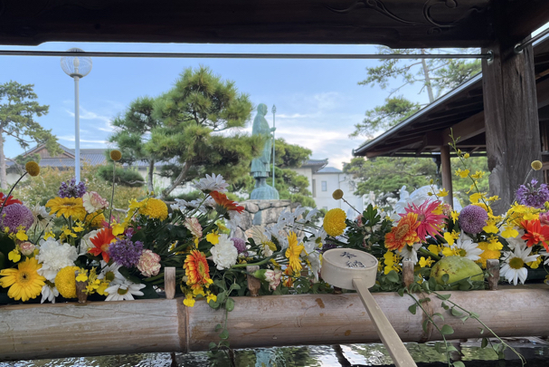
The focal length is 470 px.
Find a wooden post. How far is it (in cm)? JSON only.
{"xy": [510, 120], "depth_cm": 188.2}
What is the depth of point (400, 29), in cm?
188.0
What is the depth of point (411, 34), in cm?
188.7
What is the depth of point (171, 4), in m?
1.844
